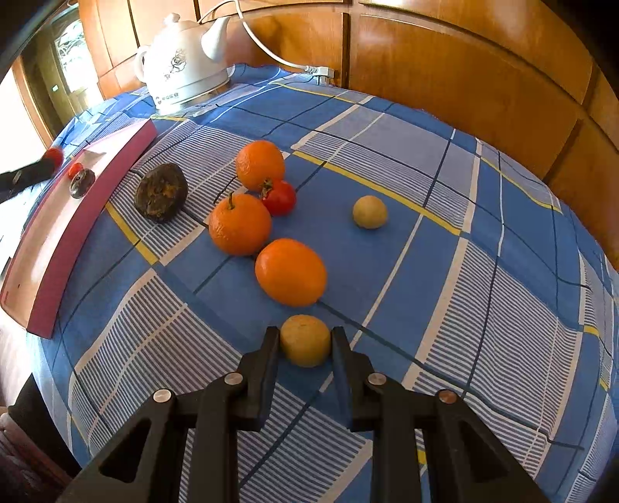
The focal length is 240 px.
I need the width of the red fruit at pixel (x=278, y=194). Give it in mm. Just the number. 24
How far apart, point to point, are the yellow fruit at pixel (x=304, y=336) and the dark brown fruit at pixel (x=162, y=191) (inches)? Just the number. 5.9
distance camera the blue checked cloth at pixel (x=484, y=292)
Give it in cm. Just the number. 13.5
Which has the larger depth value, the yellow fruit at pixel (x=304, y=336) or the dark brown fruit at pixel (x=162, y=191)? dark brown fruit
